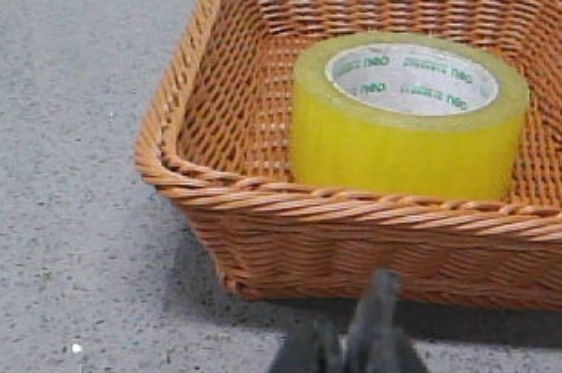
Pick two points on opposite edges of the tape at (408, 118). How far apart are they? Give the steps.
True size ≈ 10.3 cm
Opposite edges: (293, 103), (522, 125)
Apparent size = sqrt((522 - 293)^2 + (125 - 103)^2) = 230 px
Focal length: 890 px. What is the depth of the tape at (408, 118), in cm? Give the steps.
Distance from the camera = focal length * true size / apparent size = 890 * 10.3 / 230 = 39.9 cm
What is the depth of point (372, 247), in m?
0.327
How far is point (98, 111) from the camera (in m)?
0.499
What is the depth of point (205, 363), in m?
0.327
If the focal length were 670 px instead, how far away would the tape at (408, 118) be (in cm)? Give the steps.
Distance from the camera = focal length * true size / apparent size = 670 * 10.3 / 230 = 30.0 cm
